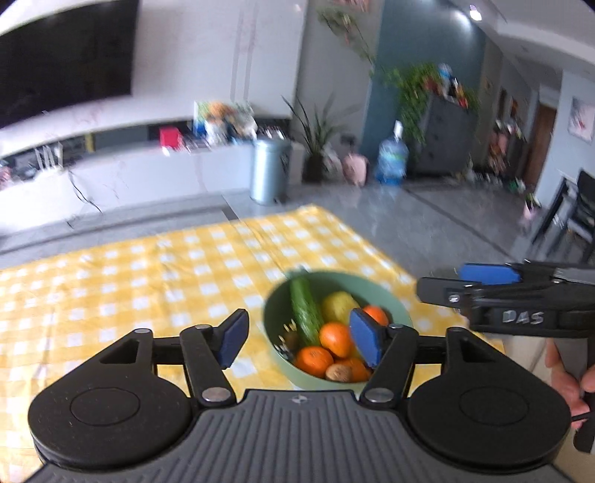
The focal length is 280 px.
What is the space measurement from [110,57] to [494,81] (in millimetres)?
4949

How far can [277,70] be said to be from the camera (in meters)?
1.768

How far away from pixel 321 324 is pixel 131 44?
1834mm

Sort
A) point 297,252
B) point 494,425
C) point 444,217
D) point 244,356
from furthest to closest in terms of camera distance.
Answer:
point 444,217
point 297,252
point 244,356
point 494,425

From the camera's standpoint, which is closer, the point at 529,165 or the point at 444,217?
the point at 444,217

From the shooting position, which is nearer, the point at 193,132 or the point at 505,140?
the point at 193,132

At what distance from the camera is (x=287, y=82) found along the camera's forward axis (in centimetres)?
186.3

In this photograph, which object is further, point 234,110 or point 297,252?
point 234,110

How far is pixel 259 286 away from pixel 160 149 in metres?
1.568

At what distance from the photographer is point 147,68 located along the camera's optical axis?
131.5 centimetres

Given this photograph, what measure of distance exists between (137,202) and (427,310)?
1708 mm

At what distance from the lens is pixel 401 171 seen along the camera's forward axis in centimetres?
243.9

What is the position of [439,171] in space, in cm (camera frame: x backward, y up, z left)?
(-289.3, 90.6, -166.5)

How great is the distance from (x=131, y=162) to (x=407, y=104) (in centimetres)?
248.2

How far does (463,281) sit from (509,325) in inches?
2.32

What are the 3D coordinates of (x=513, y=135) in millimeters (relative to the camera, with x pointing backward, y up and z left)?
(-3553, 2033, -3862)

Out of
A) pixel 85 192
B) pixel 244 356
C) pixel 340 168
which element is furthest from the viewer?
pixel 340 168

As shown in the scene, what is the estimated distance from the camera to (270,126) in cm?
200.9

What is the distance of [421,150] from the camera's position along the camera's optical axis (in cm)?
252.1

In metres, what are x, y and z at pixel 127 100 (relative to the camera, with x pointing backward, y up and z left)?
(-1.364, 0.966, 1.117)

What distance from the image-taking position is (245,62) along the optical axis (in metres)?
1.624

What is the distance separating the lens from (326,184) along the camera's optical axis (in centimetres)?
220.8

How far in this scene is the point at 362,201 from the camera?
203.8 cm
